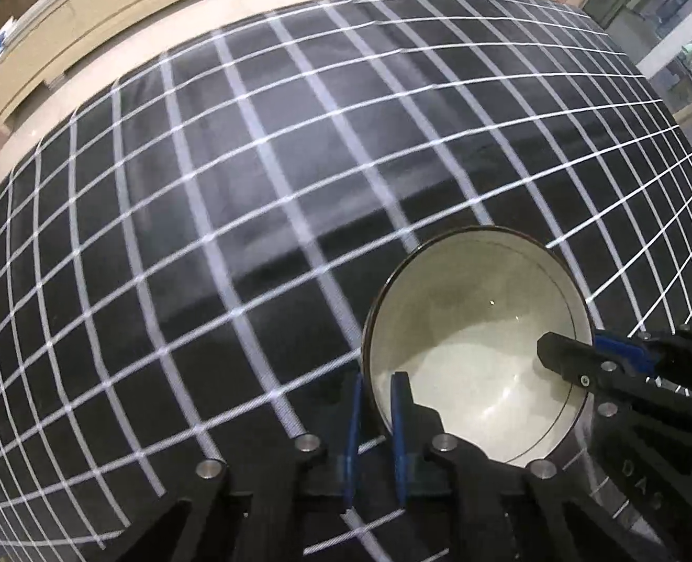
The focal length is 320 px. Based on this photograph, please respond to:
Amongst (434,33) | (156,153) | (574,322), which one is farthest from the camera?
(434,33)

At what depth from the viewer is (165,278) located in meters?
0.170

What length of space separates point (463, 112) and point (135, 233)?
0.802 feet

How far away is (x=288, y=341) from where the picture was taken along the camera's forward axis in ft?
0.552

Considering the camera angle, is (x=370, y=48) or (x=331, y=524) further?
(x=370, y=48)

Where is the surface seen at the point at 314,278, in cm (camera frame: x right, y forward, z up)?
(-1.7, 17.6, 0.2)

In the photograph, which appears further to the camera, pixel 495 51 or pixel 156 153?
pixel 495 51

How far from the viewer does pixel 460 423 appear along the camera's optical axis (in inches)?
5.58

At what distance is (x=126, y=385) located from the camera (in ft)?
0.509

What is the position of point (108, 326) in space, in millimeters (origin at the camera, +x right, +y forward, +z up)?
(-152, 161, -26)

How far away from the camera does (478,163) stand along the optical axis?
0.652 feet

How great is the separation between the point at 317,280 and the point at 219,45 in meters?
0.230

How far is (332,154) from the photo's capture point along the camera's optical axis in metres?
0.191

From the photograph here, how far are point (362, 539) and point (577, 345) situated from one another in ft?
0.538

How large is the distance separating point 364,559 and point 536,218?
257 mm

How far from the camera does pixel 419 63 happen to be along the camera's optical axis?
214 millimetres

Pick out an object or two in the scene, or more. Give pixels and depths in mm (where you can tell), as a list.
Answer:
- cream-white bowl (480, 332): 158 mm
- long cream cabinet (91, 23)

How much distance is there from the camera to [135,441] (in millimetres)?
148
